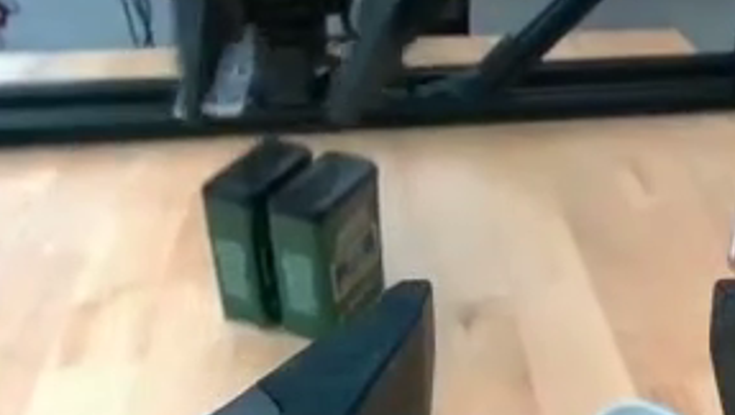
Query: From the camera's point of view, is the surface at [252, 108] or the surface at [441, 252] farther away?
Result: surface at [252, 108]
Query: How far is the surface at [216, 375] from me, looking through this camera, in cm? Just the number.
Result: 41.6
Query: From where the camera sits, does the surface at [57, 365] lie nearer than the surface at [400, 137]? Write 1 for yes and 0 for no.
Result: 1
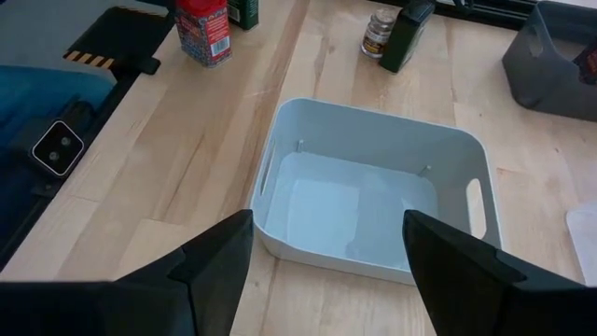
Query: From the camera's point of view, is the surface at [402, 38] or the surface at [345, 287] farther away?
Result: surface at [402, 38]
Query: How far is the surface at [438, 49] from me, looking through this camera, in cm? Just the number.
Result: 47.4
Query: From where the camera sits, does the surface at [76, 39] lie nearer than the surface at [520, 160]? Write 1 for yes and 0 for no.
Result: 0
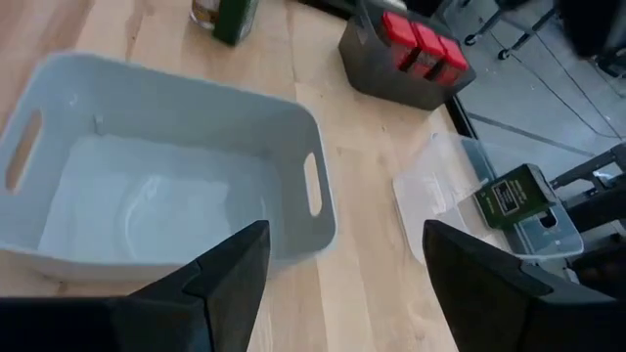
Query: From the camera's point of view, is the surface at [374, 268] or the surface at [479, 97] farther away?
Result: surface at [479, 97]
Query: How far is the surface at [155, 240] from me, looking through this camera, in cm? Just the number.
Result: 24.4
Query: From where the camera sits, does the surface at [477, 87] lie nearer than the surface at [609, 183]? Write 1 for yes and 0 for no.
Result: 0
